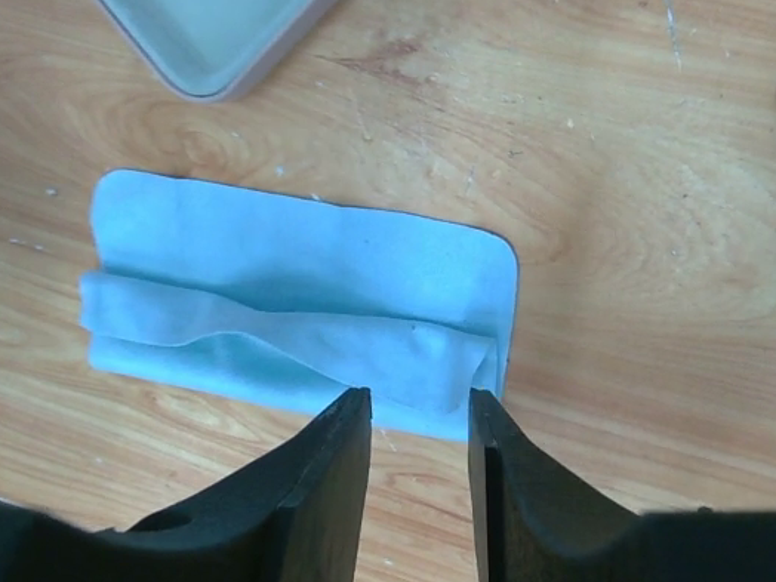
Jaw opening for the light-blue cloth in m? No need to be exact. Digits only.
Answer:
0.07
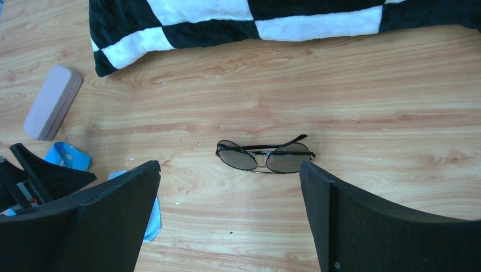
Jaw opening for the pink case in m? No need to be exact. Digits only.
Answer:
0.07
